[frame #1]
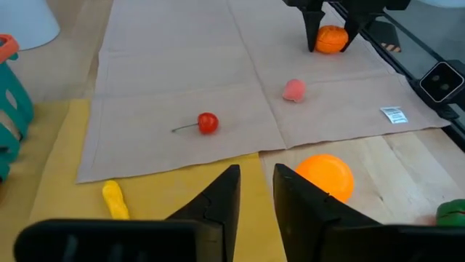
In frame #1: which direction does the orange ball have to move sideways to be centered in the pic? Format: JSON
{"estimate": "left"}
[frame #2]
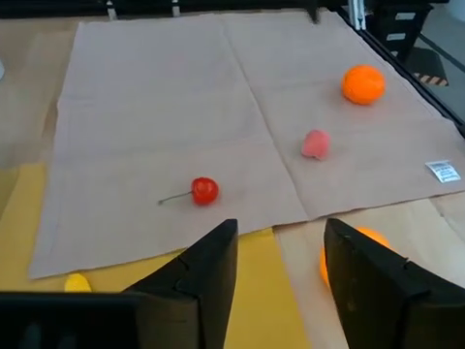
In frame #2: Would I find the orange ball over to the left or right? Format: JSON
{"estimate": "right"}
